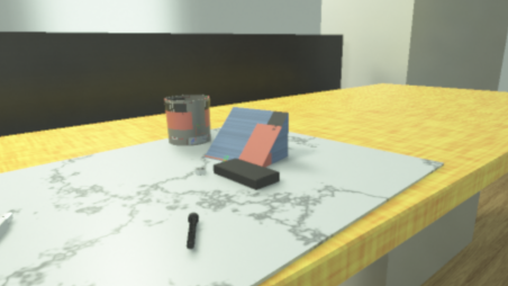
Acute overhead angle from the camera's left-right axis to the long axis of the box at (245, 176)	47 deg
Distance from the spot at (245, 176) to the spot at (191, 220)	8.0 centimetres
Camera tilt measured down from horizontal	15 deg
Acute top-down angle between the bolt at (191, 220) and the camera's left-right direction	84 deg
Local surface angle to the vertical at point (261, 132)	48 deg
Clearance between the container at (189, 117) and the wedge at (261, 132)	4.0 centimetres
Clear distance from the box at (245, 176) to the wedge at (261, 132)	0.5 centimetres
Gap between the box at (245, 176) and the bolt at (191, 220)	6.6 centimetres
